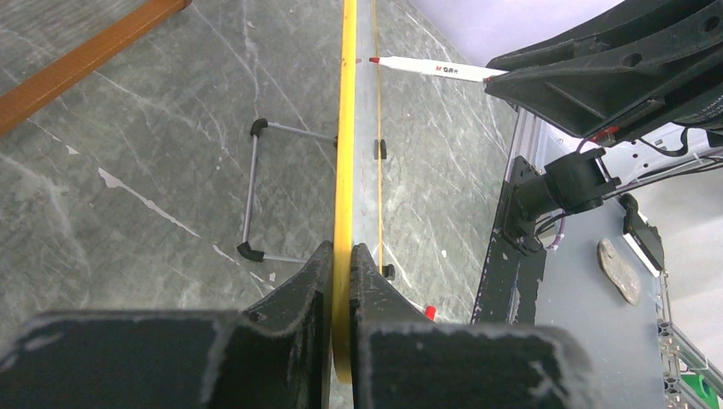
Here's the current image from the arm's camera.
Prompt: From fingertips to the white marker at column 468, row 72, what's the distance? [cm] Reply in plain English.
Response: Straight-line range from the fingertips to the white marker at column 468, row 72: 16 cm.

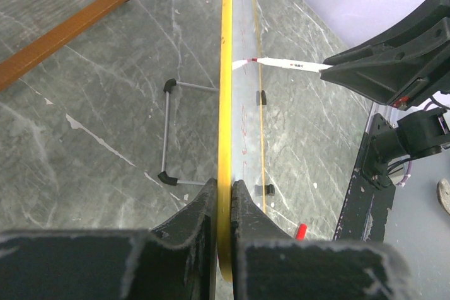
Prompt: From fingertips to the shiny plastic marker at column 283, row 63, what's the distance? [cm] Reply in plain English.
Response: Straight-line range from the fingertips to the shiny plastic marker at column 283, row 63: 21 cm.

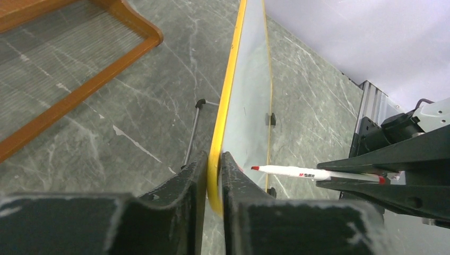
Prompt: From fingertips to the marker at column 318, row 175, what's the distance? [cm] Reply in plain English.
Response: Straight-line range from the fingertips to the marker at column 318, row 175: 12 cm.

